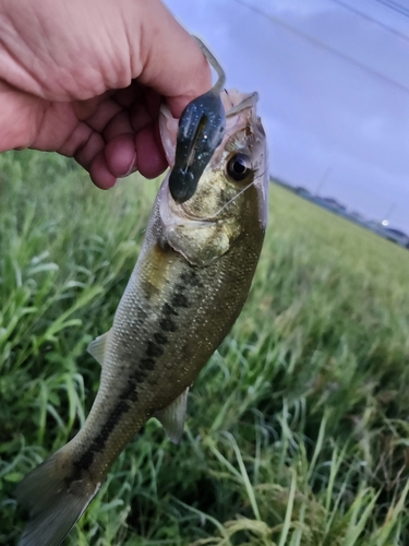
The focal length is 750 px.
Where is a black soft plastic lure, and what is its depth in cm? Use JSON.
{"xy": [197, 135], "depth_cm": 27.0}
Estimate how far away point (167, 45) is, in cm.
31.5
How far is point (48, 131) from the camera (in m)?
0.386
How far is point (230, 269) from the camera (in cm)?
31.7
